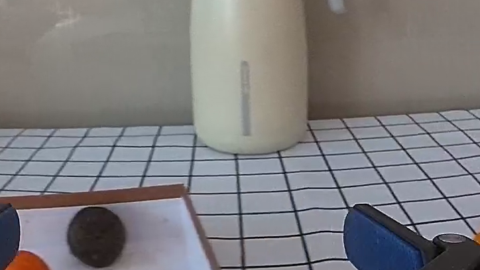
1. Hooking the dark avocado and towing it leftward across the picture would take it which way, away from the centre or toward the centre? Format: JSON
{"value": "away from the centre"}
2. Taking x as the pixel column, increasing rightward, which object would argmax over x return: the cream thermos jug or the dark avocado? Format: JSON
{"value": "the cream thermos jug"}
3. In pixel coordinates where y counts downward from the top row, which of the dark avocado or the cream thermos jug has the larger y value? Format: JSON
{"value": "the dark avocado"}
